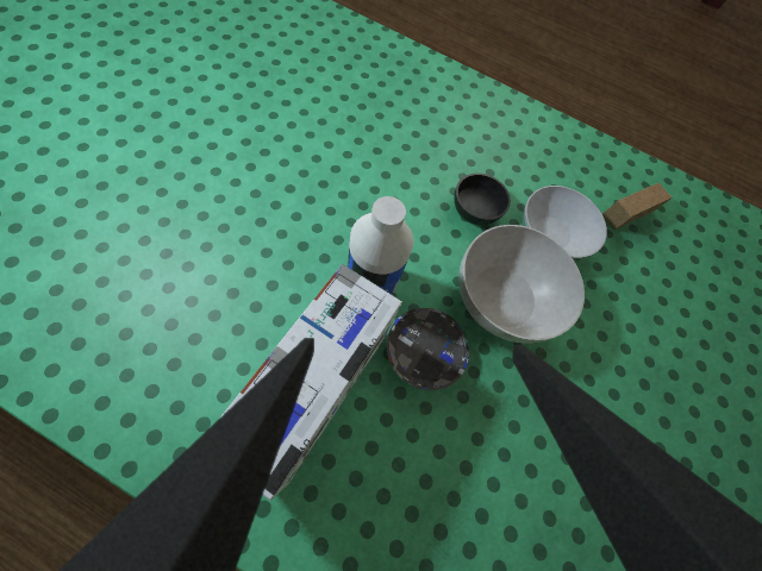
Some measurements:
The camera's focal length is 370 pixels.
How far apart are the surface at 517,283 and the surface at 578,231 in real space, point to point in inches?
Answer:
5
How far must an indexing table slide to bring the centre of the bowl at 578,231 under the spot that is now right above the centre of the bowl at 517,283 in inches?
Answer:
5
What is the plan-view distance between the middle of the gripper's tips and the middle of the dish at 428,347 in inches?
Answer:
4
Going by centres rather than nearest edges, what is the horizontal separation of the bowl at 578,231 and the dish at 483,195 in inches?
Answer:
5
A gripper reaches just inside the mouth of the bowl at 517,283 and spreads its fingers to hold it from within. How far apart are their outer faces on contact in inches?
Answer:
6
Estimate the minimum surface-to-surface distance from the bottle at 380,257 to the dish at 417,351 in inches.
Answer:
1
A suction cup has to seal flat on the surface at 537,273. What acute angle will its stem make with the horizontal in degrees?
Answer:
44
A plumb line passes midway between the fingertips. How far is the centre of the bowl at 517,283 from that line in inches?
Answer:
9
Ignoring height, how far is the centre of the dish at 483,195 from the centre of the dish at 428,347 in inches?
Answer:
9
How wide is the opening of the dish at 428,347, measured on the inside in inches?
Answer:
4
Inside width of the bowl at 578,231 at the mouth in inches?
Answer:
4
